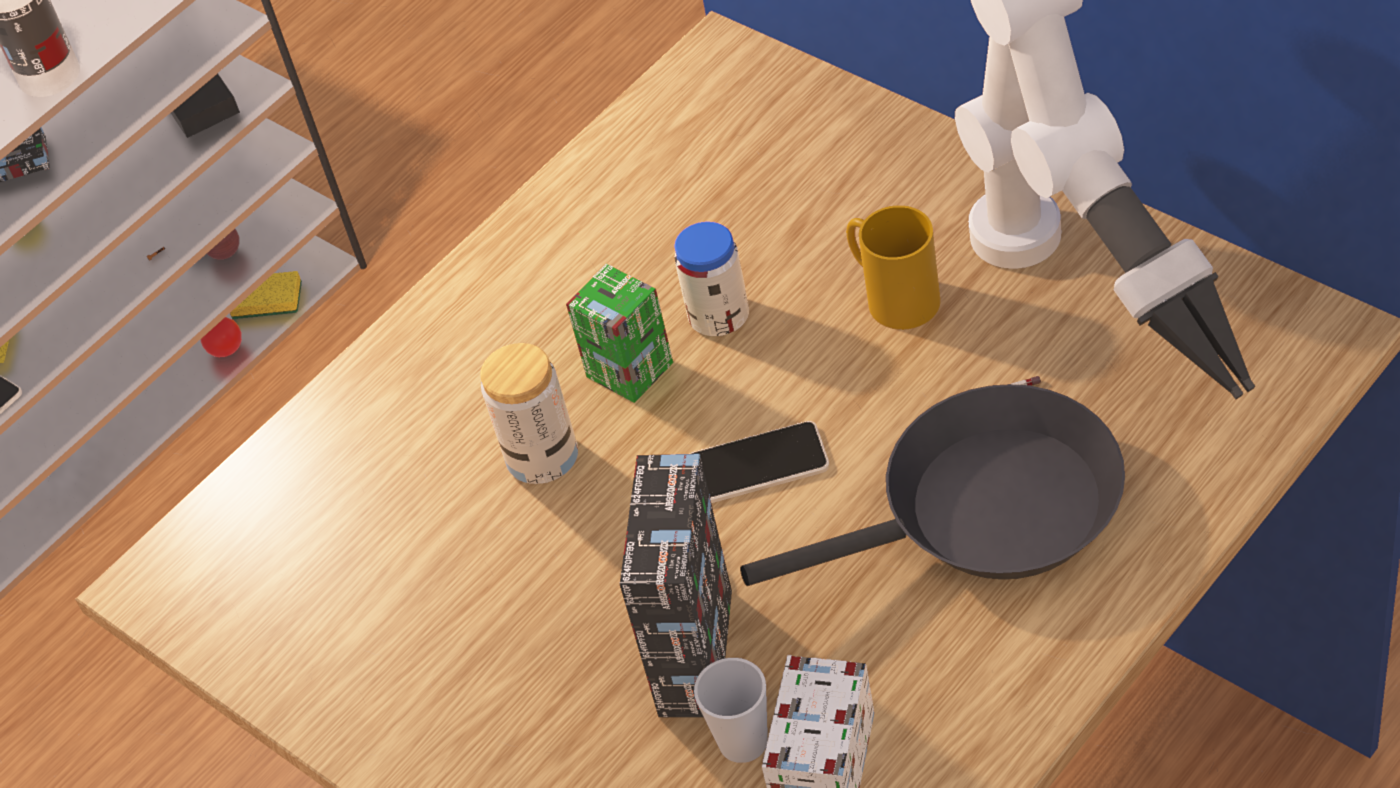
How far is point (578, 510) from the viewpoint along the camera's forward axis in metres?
2.614

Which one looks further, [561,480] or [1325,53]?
[561,480]

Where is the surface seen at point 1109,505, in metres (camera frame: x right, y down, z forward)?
(0.408, 0.111, 2.482)

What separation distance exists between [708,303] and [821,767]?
24.40 inches

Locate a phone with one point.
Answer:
[763, 460]

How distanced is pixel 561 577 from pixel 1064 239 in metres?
0.684

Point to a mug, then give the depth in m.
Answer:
[897, 265], 2.630 m

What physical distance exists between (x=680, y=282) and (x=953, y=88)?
1.386 feet

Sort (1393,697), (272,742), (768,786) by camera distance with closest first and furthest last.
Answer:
(768,786) < (272,742) < (1393,697)

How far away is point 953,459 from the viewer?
8.463 ft

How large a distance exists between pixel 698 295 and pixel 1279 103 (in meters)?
0.640

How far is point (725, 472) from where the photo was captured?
2.607 meters

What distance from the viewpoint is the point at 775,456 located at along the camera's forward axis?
2.611m

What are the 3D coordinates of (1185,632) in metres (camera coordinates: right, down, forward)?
(0.654, 0.321, 3.353)

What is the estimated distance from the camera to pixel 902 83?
2925mm

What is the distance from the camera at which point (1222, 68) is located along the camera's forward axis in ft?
8.320

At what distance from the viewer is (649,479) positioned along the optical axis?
2.335 m

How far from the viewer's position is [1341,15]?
2373 mm

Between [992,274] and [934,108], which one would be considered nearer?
[992,274]
